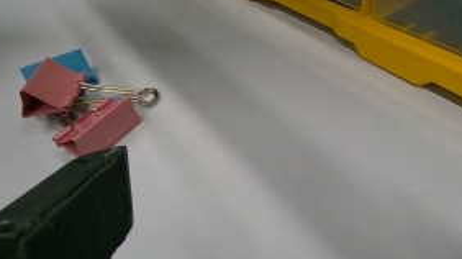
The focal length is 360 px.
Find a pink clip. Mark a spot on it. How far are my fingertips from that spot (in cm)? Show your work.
Where the fingertips would meet: pixel (296, 152), depth ≈ 11.2 cm
Pink clip: pixel (100, 127), depth ≈ 20.3 cm
Forward = object depth − fingertip depth = 20.3 − 11.2 = 9.1 cm
Right of the fingertips ≈ -10.4 cm
Down from the fingertips ≈ -0.9 cm
Total distance = √(forward² + right² + down²) = √(9.1² + (-10.4)² + (-0.9)²) = 13.8 cm
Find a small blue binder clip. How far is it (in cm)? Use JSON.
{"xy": [72, 59], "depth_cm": 25.2}
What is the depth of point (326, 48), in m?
0.271
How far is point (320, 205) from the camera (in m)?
0.170
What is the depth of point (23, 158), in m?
0.209
